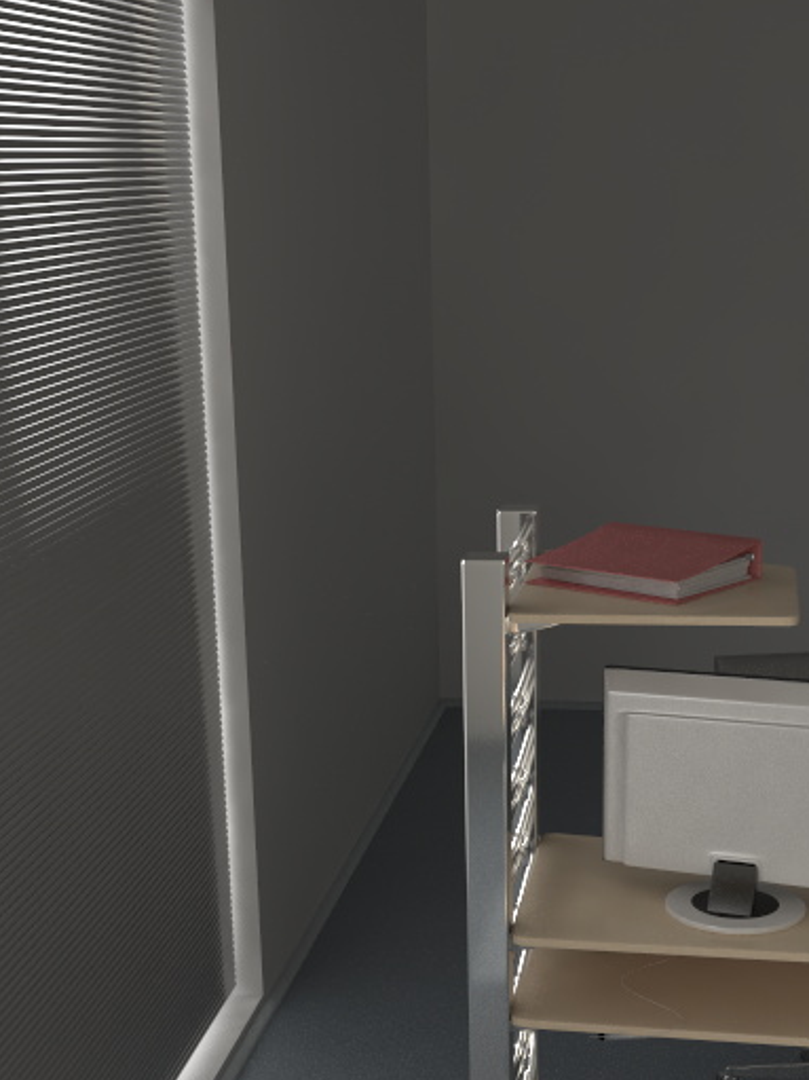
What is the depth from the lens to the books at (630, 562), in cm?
332.7
